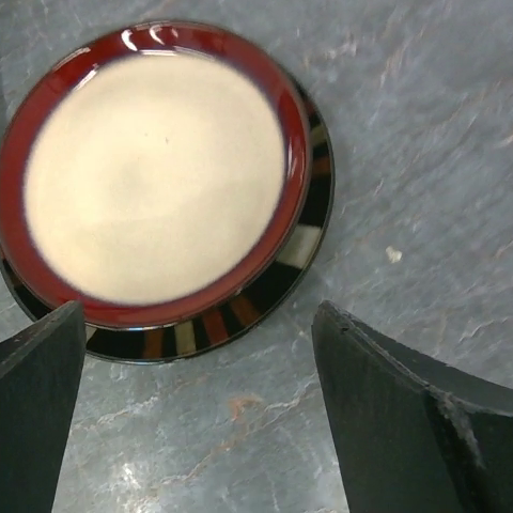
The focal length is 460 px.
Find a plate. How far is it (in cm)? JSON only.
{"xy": [176, 37], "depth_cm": 30.4}
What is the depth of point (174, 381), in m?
0.279
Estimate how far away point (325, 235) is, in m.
0.285
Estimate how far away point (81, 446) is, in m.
0.281
